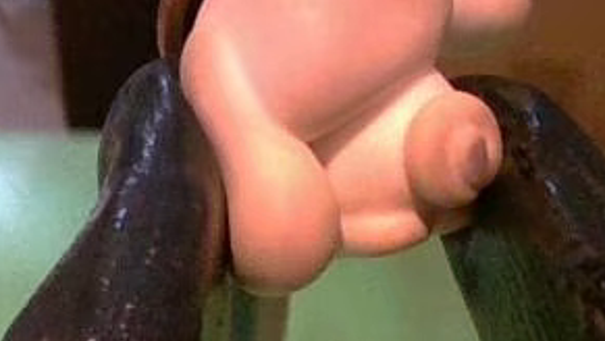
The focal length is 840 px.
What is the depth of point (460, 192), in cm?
8.0
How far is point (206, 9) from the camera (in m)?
0.087
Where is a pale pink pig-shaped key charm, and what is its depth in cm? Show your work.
Pixel: (350, 148)
Endpoints: (182, 76), (500, 136)
Apparent span = √((500 - 182)² + (136 - 76)²) = 324 px
Physical span ≈ 3.2 cm
Depth = focal length · physical span / apparent span = 840 · 3.2 / 324 = 8.3 cm
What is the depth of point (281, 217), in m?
0.075
